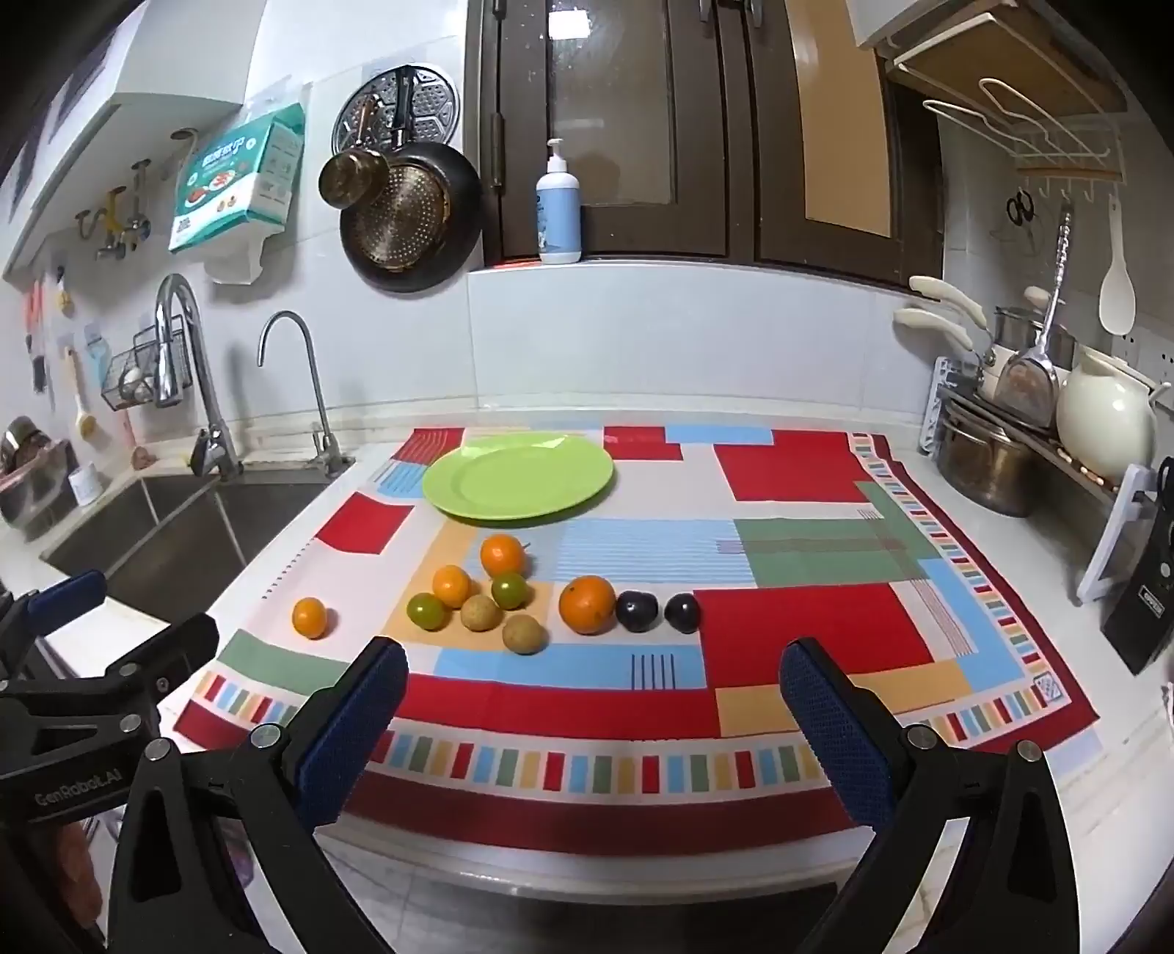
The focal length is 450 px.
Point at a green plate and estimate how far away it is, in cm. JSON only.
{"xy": [523, 475], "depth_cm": 52.6}
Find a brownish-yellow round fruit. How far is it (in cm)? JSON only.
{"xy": [523, 634], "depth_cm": 28.9}
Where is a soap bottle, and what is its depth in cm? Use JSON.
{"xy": [560, 236], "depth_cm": 52.4}
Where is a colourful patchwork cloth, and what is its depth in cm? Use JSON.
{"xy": [662, 740], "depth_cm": 23.5}
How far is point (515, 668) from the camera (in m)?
0.29
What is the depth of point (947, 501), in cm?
46.2
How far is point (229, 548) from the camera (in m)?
0.43
